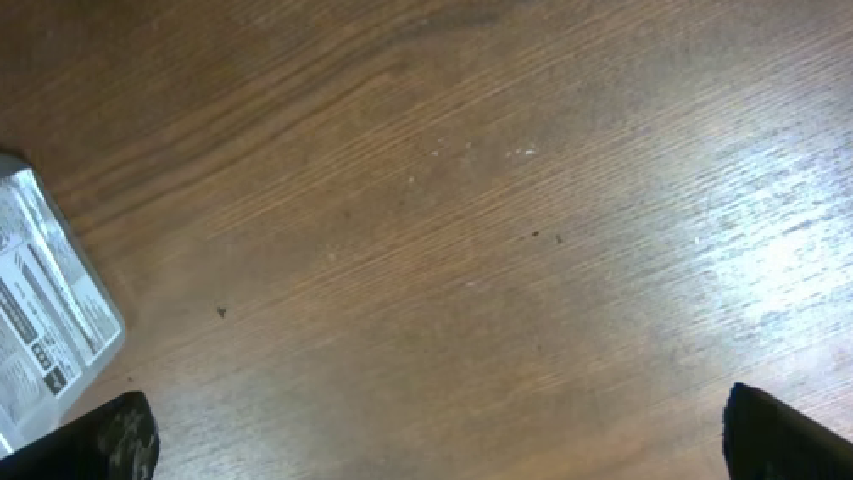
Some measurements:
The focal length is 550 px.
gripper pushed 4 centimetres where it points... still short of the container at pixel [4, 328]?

yes

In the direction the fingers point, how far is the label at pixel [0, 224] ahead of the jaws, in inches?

5.3 inches

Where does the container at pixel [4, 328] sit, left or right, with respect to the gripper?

left

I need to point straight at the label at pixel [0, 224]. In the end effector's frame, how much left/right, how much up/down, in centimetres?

17.7 centimetres left, 2.5 centimetres down

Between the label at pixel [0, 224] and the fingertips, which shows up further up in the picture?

the label at pixel [0, 224]

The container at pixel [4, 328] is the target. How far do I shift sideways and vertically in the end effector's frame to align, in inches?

6.3 inches left, 2.0 inches down

